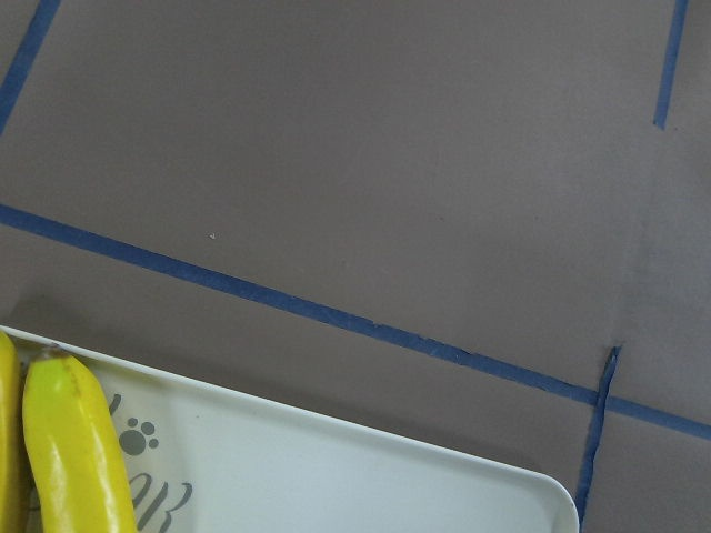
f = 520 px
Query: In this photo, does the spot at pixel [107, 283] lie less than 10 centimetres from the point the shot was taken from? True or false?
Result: False
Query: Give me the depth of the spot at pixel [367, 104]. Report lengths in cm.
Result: 33.0 centimetres
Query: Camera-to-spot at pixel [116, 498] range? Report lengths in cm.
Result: 24.2 centimetres
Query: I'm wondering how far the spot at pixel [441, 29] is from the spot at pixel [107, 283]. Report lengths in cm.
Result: 26.6 centimetres
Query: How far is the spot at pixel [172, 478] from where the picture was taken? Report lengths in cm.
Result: 28.0 centimetres
